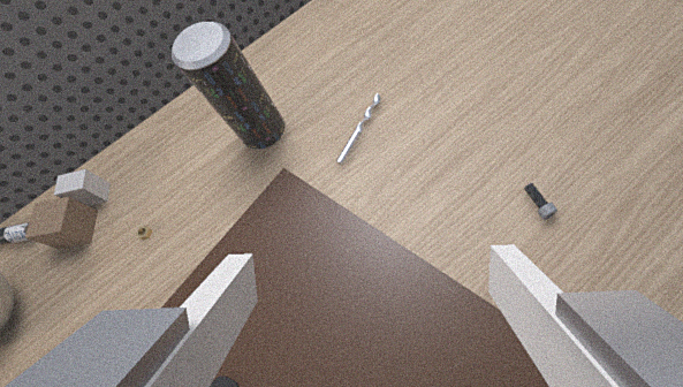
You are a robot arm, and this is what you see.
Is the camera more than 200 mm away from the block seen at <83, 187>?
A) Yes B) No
A) Yes
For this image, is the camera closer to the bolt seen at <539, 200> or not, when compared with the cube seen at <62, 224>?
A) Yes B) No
A) Yes
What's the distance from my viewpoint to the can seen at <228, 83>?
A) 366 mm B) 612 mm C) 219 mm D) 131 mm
A) 366 mm
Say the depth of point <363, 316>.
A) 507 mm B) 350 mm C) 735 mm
B) 350 mm
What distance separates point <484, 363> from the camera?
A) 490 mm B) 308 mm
B) 308 mm
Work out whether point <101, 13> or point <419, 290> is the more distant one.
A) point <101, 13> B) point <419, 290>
A) point <101, 13>
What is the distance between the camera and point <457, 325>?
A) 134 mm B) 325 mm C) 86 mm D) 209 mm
B) 325 mm
